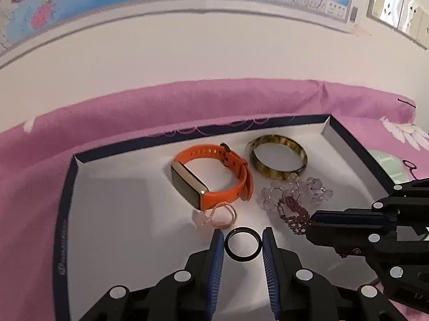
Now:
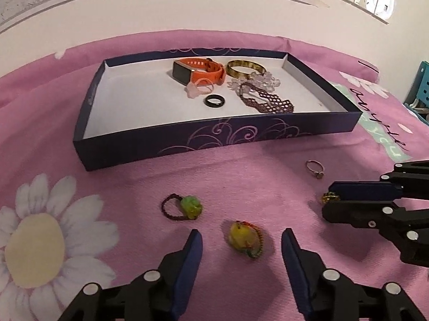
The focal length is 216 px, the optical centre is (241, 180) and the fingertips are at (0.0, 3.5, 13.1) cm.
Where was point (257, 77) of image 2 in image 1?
[300, 184]
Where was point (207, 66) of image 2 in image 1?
[223, 157]
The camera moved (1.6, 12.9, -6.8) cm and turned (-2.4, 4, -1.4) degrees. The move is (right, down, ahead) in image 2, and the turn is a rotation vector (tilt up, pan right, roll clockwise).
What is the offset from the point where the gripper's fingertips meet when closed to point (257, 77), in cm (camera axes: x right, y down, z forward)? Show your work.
Same point in image 1: (300, 184)
Lens distortion: too large to triangulate
Depth ≈ 25.4 cm
Right of the camera ≈ 2.0 cm
Down from the camera ≈ -13.3 cm
Offset = (right, down, depth) - fingertips = (2.0, -13.3, 25.4) - (0.0, 3.5, 13.1) = (2.0, -16.8, 12.3) cm
Is that point where the fingertips would close? no
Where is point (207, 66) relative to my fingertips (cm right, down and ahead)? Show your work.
Same point in image 1: (223, 157)
Lens distortion: too large to triangulate
Depth ≈ 27.0 cm
Right of the camera ≈ -4.8 cm
Down from the camera ≈ -16.0 cm
Offset = (right, down, depth) - fingertips = (-4.8, -16.0, 27.0) - (0.0, 3.5, 13.1) = (-4.8, -19.5, 13.9) cm
Is that point where the fingertips would close? no
